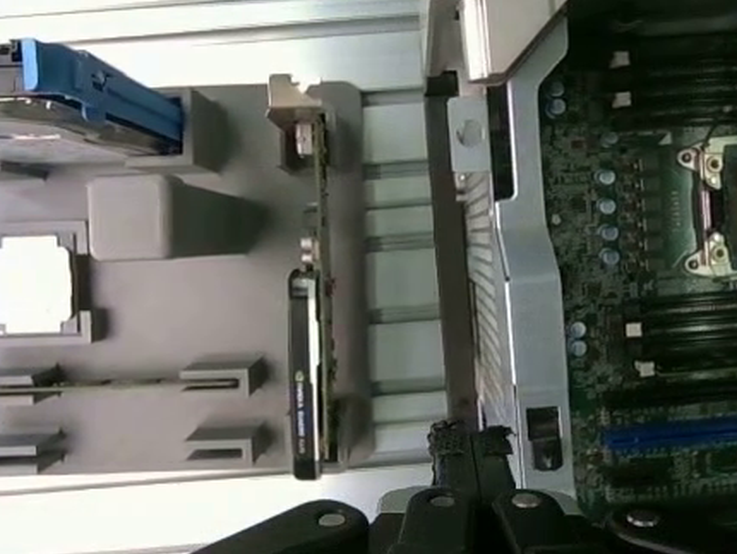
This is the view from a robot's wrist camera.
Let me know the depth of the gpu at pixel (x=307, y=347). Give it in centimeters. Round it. 30 centimeters
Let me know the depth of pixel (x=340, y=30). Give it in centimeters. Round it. 37 centimeters
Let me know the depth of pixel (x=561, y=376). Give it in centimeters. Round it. 20 centimeters
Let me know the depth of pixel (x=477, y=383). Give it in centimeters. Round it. 35 centimeters
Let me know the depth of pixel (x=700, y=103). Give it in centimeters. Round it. 33 centimeters
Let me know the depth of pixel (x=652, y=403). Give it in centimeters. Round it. 34 centimeters
